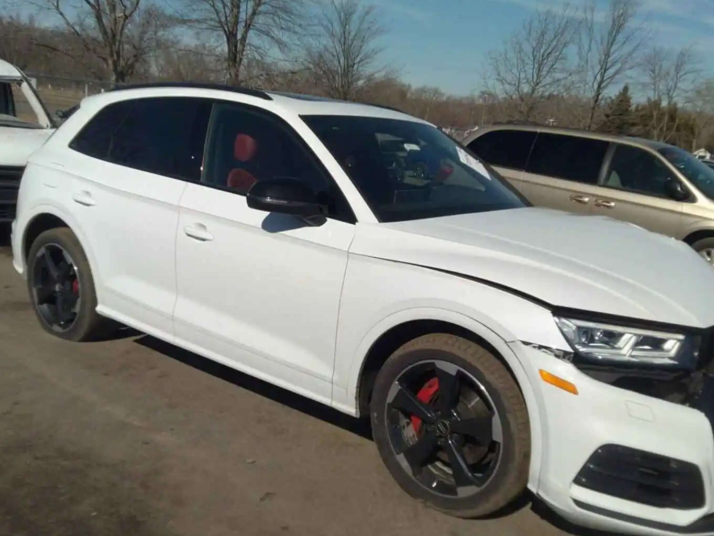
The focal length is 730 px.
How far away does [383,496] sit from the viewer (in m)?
3.40

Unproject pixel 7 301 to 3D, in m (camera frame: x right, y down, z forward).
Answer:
(-2.90, 0.28, 6.19)

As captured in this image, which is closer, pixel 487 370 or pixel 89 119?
pixel 487 370

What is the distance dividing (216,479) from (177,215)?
5.01ft

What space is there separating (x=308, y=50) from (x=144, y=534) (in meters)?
21.7

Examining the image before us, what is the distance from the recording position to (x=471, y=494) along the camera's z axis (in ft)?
10.3

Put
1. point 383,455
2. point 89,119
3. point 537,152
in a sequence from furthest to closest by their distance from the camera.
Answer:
point 537,152
point 89,119
point 383,455

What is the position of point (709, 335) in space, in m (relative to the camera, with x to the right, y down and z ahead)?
(1.43, 0.27, 2.90)

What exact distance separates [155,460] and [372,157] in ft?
6.33

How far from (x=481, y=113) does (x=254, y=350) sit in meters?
31.2

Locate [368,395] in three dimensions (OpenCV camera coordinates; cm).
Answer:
(6, 62, 356)

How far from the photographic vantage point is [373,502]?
3.34 m

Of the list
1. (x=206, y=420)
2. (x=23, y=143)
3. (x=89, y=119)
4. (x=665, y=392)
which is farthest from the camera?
(x=23, y=143)

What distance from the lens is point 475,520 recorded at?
126 inches

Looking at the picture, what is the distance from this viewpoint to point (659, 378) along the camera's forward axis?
278 cm

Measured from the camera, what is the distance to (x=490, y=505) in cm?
307

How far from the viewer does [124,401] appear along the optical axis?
430cm

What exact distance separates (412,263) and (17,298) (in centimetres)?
435

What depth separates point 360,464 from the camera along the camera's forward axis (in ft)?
12.1

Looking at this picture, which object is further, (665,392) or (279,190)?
(279,190)

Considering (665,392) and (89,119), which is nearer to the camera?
(665,392)

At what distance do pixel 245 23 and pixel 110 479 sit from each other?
2064cm

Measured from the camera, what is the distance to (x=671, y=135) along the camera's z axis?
43.9m
